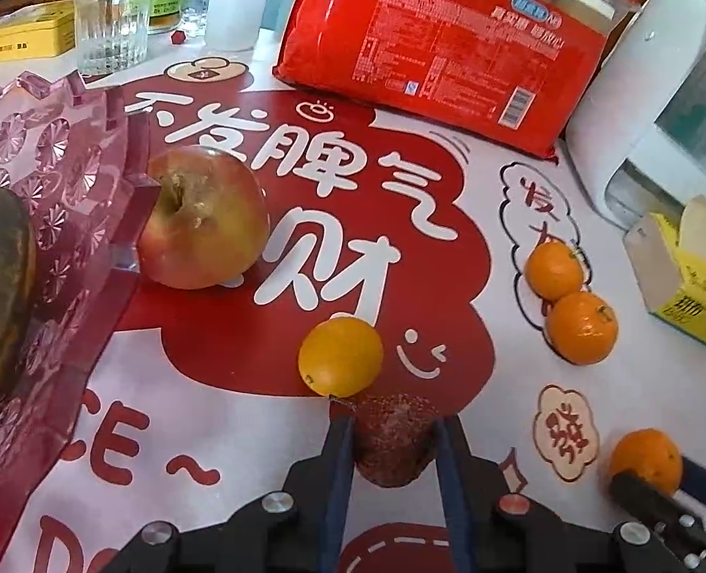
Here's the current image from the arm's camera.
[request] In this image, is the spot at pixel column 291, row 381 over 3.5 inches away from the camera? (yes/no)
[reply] yes
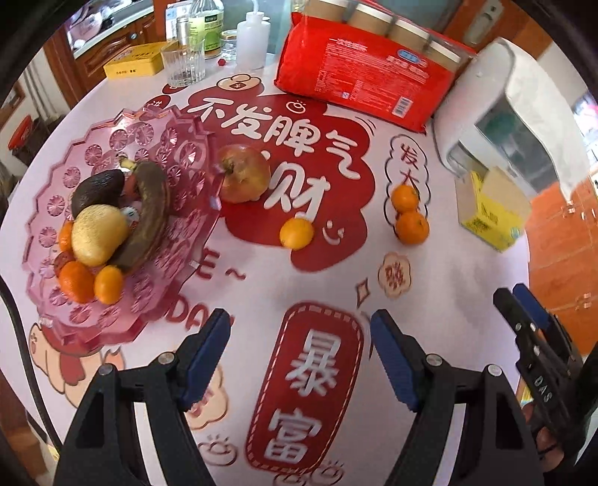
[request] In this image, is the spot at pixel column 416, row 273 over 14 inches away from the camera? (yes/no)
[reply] no
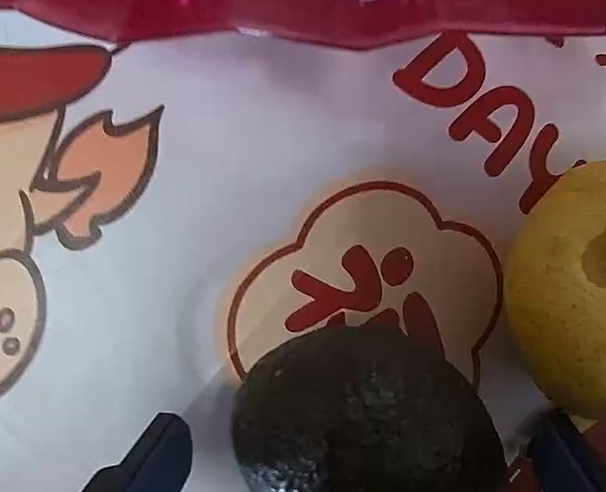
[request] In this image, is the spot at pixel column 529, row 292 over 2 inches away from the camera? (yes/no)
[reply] yes
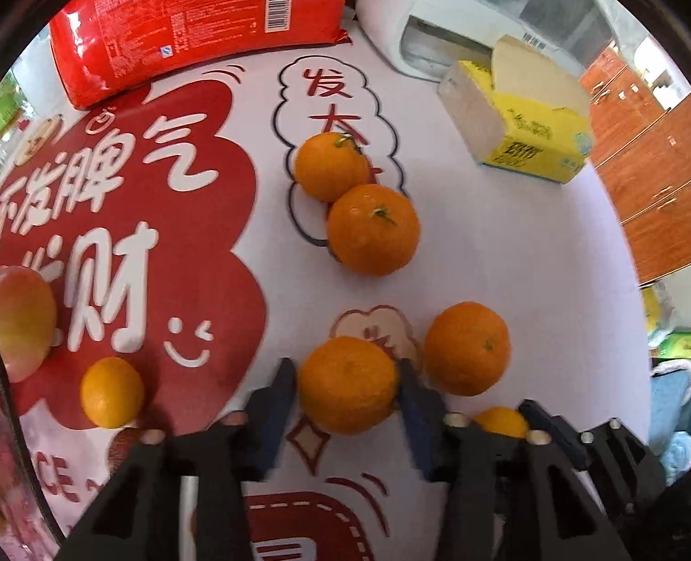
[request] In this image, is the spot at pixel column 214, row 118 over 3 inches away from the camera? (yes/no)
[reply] yes
